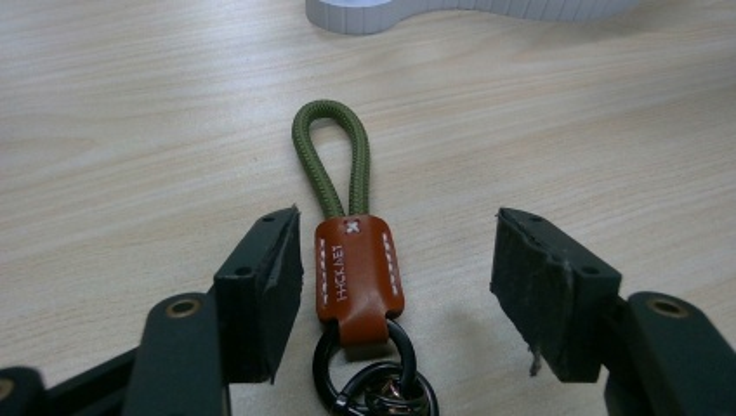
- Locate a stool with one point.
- I don't see any stool in this image.
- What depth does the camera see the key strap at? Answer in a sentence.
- The camera is 11.3 centimeters from the key strap.
